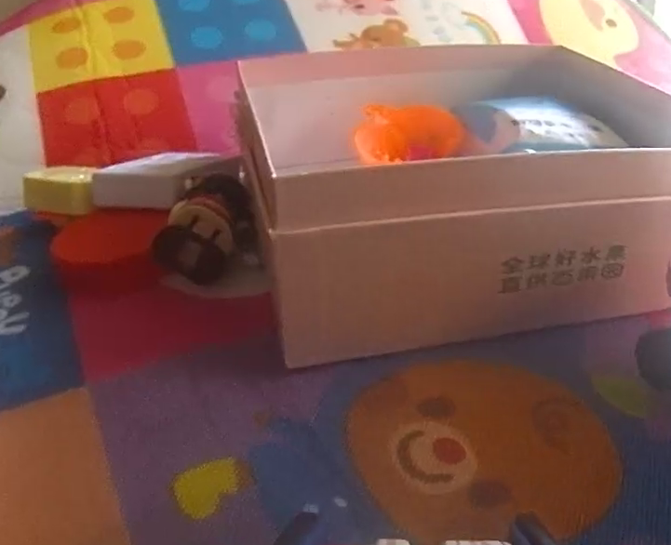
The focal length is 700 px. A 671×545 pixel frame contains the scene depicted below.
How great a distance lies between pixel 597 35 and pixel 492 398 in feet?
1.677

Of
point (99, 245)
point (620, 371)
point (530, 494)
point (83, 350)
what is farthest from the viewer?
point (99, 245)

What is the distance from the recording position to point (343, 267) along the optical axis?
0.735ft

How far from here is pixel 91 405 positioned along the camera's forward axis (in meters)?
0.227

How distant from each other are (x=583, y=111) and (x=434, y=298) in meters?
0.204

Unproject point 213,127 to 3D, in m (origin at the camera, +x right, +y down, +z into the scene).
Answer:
(-0.082, -0.097, 0.453)

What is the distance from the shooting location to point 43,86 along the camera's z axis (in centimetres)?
43.8

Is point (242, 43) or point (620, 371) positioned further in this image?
point (242, 43)

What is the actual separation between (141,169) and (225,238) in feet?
0.258

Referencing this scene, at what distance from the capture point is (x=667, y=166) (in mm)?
228

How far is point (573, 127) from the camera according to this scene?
12.90 inches

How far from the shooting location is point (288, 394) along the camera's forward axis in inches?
8.87

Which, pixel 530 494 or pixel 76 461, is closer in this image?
pixel 530 494

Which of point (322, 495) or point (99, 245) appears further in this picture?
point (99, 245)

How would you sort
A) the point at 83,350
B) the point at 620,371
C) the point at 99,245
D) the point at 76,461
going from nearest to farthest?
1. the point at 76,461
2. the point at 620,371
3. the point at 83,350
4. the point at 99,245

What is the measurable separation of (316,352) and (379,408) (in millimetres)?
31

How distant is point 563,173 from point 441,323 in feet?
0.219

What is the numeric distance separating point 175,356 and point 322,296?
6.2cm

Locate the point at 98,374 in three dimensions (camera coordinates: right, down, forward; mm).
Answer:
(-87, 35, 242)

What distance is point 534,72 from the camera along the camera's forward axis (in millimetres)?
402

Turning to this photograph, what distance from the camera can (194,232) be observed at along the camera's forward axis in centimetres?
28.6

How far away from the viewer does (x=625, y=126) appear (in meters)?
0.338

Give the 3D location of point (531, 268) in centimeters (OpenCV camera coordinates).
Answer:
(6.8, -0.2, 23.6)
